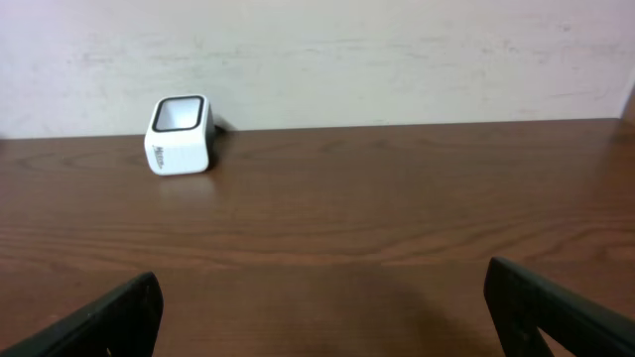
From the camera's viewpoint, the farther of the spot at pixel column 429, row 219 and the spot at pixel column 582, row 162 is the spot at pixel column 582, row 162.
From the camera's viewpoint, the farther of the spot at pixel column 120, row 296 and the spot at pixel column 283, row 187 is the spot at pixel column 283, row 187.
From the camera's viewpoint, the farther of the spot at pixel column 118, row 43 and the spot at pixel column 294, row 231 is the spot at pixel column 118, row 43.
